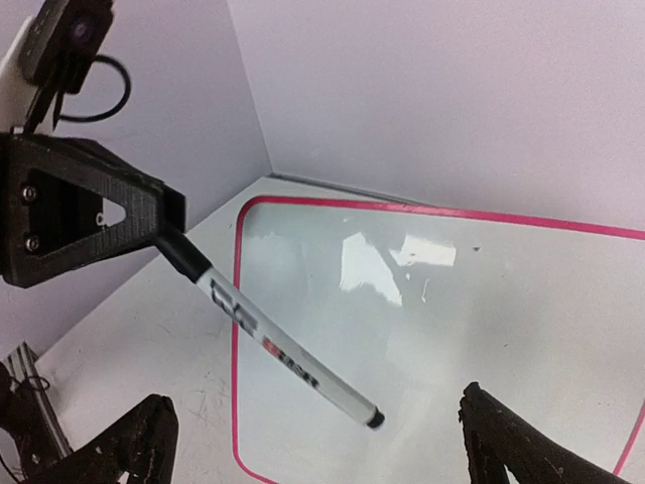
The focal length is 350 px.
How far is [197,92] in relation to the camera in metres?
0.703

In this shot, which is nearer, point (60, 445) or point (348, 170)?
point (60, 445)

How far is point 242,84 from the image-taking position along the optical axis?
0.794 metres

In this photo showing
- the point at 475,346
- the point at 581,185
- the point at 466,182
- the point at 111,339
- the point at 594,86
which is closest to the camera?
the point at 475,346

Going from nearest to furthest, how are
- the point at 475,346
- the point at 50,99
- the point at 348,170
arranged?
the point at 50,99, the point at 475,346, the point at 348,170

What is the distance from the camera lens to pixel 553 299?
188mm

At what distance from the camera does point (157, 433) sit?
0.079 metres

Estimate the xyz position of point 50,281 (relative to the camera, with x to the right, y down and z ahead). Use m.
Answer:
(-0.512, 0.074, 0.537)

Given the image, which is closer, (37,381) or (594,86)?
(594,86)

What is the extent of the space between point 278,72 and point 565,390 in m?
0.762

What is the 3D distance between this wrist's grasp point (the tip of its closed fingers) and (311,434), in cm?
20.5

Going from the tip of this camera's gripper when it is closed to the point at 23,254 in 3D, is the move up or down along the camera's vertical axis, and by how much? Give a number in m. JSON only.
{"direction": "up", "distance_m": 0.046}

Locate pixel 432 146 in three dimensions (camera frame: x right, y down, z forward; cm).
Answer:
(21.6, -17.8, 59.8)

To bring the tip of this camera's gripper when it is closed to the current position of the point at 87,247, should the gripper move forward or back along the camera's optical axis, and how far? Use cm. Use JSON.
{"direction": "forward", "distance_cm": 2.9}

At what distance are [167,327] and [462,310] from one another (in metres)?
0.476

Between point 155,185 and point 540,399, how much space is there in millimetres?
261

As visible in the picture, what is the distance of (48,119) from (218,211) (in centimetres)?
67.6

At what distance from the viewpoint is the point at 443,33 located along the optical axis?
0.455 metres

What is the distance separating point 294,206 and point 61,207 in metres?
0.168

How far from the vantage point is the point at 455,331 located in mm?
217

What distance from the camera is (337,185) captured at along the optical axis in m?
0.803

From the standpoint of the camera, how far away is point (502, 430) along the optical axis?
7.5cm

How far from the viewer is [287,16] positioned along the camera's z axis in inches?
23.66

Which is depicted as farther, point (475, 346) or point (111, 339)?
point (111, 339)

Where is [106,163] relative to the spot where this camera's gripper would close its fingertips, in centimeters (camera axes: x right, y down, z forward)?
(-8.7, -8.3, 2.7)

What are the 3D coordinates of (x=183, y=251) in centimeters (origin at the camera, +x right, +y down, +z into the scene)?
(-5.2, 0.3, 13.0)

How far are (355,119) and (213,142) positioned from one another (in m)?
0.342
